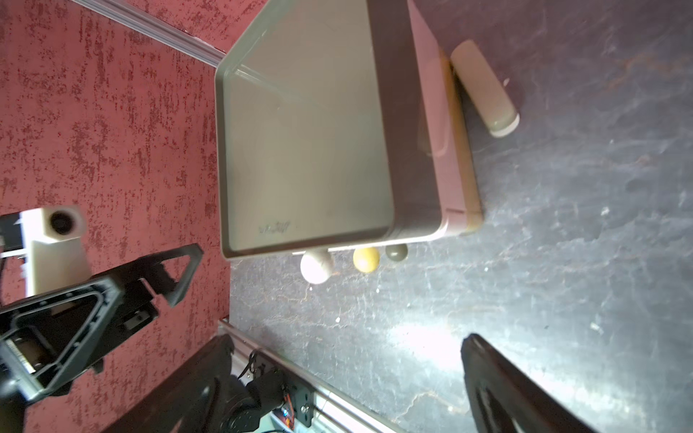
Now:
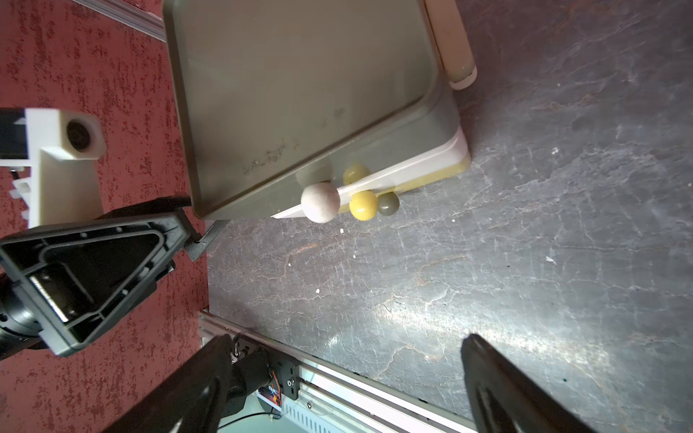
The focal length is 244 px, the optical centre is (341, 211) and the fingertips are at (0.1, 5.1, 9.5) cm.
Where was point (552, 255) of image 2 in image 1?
[598, 322]
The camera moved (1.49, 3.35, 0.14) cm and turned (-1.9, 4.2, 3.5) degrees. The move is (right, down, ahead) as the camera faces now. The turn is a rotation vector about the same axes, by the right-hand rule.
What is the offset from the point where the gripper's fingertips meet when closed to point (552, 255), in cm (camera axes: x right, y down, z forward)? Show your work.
In image 1: (598, 322)
Lens distortion: small, but non-square pixels can throw off triangulation
Estimated depth ≈ 24.5 cm
Right of the camera ≈ 21.2 cm
Down from the camera ≈ 4.1 cm
From the fingertips = (right, down, depth) - fingertips = (21.2, 4.1, 24.5) - (0.1, 5.1, 9.5) = (21.1, -1.0, 15.0) cm
Would the fingertips close on that exact spot? no
